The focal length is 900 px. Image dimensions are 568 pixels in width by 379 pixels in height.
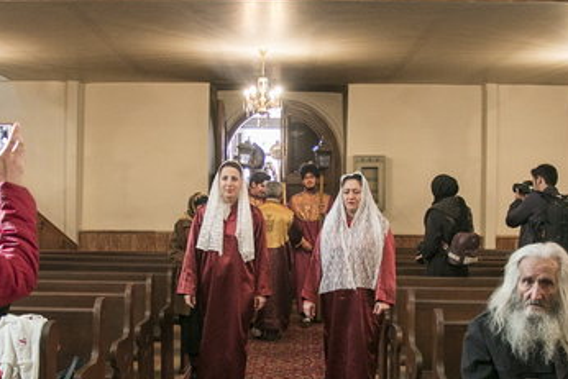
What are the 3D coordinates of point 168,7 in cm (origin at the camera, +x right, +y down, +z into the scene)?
(-101, -159, 792)

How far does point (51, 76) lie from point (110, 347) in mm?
8357

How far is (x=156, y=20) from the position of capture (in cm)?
849

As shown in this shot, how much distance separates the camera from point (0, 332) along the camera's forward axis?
3580 millimetres

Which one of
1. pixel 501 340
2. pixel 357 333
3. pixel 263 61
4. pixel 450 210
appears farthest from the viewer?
pixel 263 61

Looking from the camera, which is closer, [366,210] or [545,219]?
[366,210]

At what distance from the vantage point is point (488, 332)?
119 inches

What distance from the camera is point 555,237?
22.6ft

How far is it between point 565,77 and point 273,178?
4718 millimetres

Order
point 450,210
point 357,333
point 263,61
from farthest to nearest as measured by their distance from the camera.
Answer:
point 263,61 > point 450,210 > point 357,333

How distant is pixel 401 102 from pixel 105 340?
915 centimetres

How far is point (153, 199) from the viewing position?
42.7 feet

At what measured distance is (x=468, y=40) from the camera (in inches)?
372

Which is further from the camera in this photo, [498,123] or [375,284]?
[498,123]

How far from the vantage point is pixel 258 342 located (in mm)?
8422

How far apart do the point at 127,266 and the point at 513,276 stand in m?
4.90

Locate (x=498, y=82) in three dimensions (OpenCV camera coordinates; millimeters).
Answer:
(2983, -1484, 12737)

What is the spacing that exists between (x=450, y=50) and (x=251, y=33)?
236cm

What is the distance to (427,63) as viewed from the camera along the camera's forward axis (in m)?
11.1

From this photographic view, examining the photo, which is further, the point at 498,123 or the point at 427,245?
the point at 498,123

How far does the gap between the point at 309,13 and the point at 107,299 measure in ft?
13.6

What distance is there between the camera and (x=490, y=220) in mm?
12646

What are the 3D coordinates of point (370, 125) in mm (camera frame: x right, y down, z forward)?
(1237, -918, 13069)
